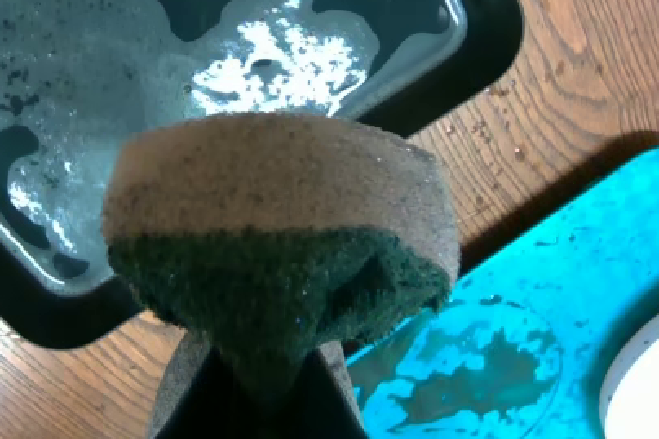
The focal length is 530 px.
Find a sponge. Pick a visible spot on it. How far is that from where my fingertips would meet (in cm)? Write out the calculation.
Where the fingertips would meet: pixel (256, 353), depth ≈ 9.5 cm
Sponge: pixel (283, 235), depth ≈ 7.5 cm
Forward = object depth − fingertip depth = 7.5 − 9.5 = -2.0 cm
Right of the fingertips ≈ 0.4 cm
Down from the fingertips ≈ -2.4 cm
Distance = √(forward² + right² + down²) = √((-2.0)² + 0.4² + (-2.4)²) = 3.1 cm
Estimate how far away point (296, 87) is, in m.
0.263
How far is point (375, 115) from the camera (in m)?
0.272
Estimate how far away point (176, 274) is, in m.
0.077
